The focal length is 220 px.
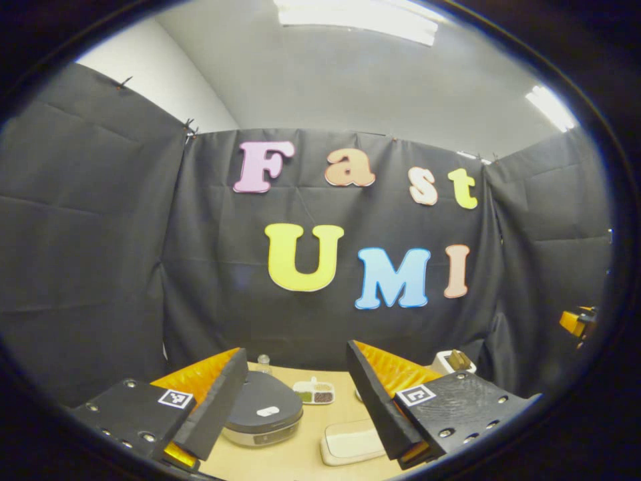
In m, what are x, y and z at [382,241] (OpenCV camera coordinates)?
(0.293, 0.004, 0.978)

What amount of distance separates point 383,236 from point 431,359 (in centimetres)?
82.6

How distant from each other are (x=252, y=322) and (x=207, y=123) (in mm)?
2780

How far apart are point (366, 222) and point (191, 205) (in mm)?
895

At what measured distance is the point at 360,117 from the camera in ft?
8.835

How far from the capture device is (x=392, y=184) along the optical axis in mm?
995

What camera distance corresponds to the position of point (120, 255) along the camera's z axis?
611 millimetres

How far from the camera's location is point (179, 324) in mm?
835

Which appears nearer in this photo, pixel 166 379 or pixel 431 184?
pixel 166 379

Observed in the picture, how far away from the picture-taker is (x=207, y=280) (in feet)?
2.986

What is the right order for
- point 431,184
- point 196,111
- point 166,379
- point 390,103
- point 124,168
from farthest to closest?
1. point 390,103
2. point 196,111
3. point 431,184
4. point 124,168
5. point 166,379

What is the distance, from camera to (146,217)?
2.543 feet

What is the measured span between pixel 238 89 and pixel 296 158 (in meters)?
2.581

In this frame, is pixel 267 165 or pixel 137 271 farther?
pixel 267 165

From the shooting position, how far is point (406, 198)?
97.4 centimetres

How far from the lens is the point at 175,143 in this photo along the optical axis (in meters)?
0.942

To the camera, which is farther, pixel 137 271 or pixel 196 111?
pixel 196 111

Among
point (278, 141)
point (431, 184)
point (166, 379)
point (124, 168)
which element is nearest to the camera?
point (166, 379)

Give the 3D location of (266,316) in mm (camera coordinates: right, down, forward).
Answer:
(-242, 401, 902)

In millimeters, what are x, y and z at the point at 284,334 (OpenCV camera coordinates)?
(-156, 494, 890)

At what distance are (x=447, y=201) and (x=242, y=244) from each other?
3.562 feet

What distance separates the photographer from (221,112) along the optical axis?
2.387 m

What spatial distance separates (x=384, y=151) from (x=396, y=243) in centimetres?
56.7
